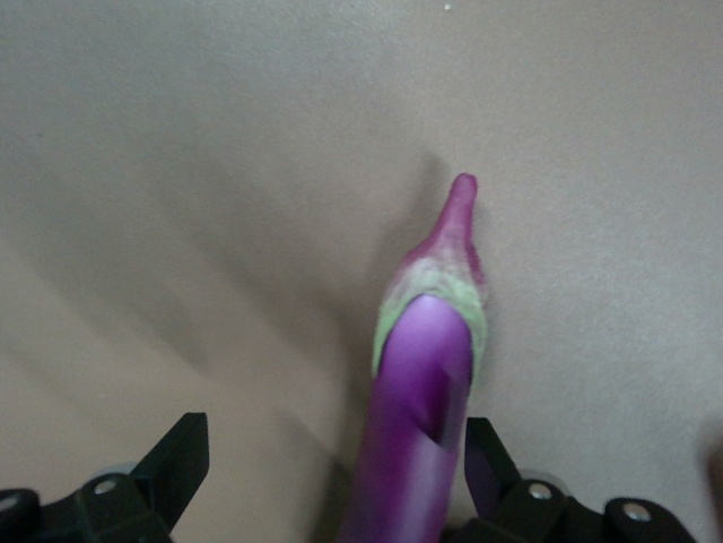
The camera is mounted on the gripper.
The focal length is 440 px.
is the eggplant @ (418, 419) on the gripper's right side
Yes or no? yes
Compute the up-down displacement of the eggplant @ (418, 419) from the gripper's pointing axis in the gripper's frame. The eggplant @ (418, 419) is 0.8 in up.
